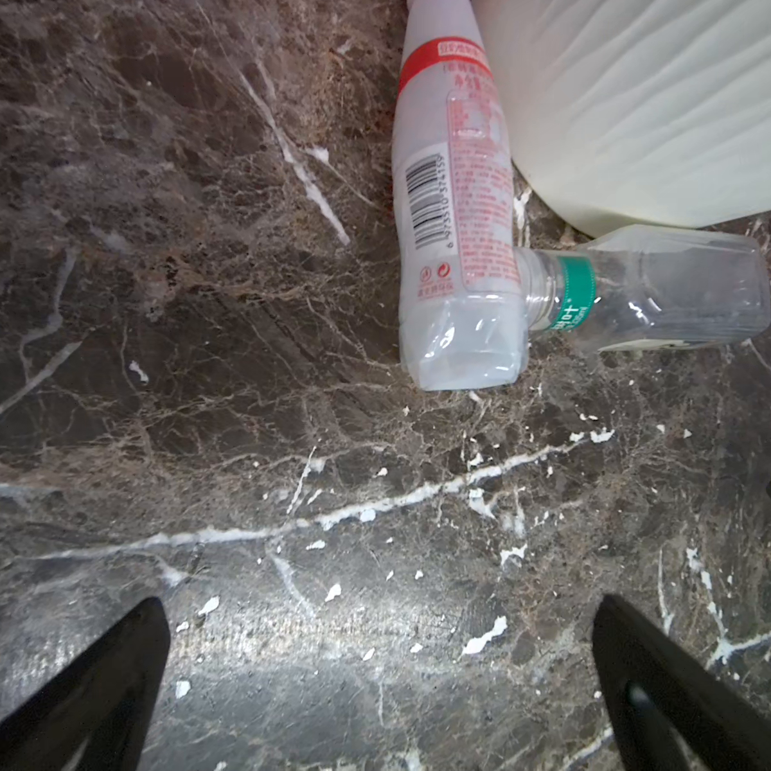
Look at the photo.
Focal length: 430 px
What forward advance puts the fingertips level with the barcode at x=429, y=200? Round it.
approximately 0.13 m
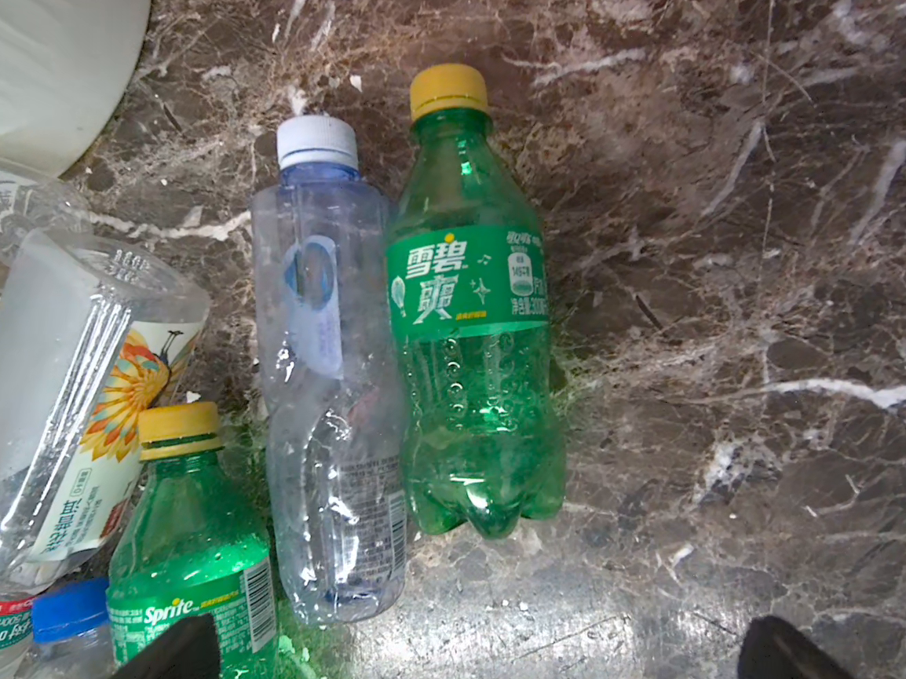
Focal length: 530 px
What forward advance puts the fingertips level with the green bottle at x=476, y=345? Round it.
approximately 0.10 m
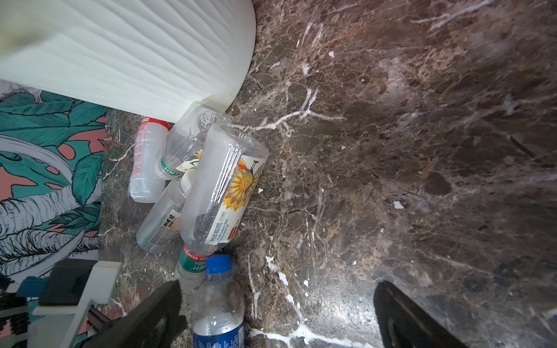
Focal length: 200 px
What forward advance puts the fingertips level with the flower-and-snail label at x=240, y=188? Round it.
approximately 0.12 m
